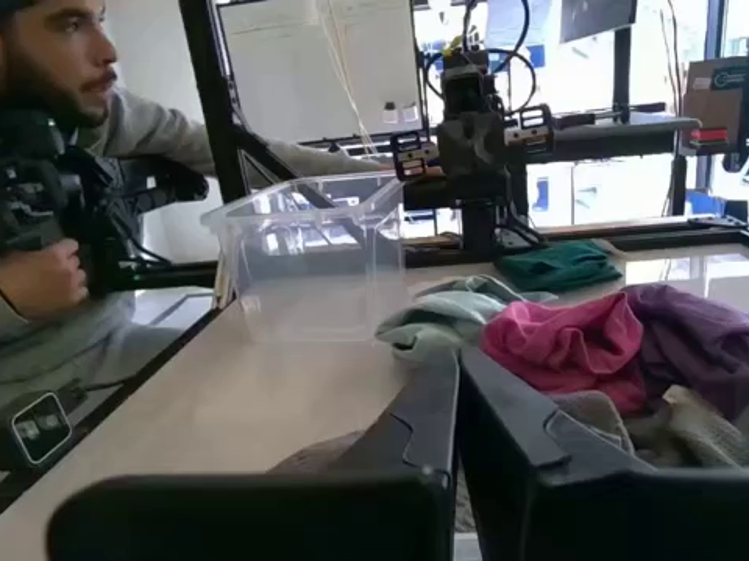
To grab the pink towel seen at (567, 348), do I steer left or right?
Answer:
Right
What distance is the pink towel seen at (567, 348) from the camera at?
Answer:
36.3 cm
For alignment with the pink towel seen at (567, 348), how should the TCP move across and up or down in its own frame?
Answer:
Right by 10.1 cm, down by 11.8 cm
